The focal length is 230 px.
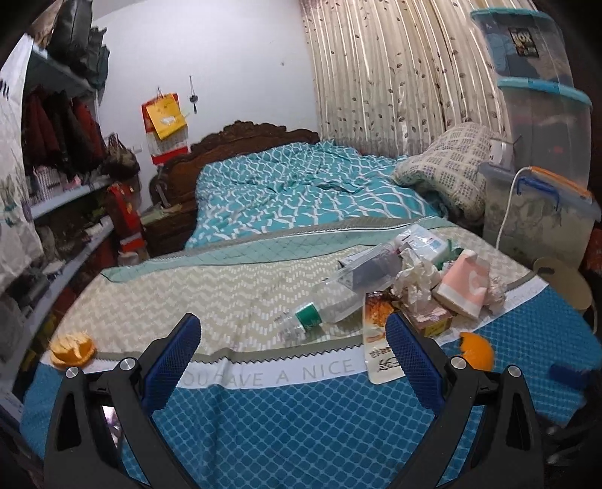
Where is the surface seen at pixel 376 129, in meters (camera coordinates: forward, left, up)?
(1.610, -0.658, 1.013)

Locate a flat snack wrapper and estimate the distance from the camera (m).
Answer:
(376, 339), 0.269 m

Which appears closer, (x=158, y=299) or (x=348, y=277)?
(x=348, y=277)

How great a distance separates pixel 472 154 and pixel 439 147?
18.6 centimetres

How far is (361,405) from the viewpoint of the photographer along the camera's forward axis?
205 mm

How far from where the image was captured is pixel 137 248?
1.629m

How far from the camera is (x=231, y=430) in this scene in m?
0.190

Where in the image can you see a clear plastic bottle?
[320, 312]

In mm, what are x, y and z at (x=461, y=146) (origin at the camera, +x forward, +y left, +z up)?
(676, -661, 426)

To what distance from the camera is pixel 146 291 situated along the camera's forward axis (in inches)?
18.43

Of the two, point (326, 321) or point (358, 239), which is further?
point (358, 239)

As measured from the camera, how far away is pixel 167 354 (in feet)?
0.244

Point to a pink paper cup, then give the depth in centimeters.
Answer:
(465, 288), 26.4 centimeters

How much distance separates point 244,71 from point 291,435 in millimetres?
2649

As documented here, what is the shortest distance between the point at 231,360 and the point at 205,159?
6.911ft

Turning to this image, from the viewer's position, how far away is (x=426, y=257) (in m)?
0.341

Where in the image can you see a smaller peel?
(72, 349)

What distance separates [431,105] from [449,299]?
57.39 inches

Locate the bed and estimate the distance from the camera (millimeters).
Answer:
(263,433), 188 millimeters

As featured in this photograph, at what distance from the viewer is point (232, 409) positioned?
217 millimetres

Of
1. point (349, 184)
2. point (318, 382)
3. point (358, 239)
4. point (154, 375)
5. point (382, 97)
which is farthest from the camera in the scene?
point (382, 97)

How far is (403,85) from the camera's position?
118.7 centimetres
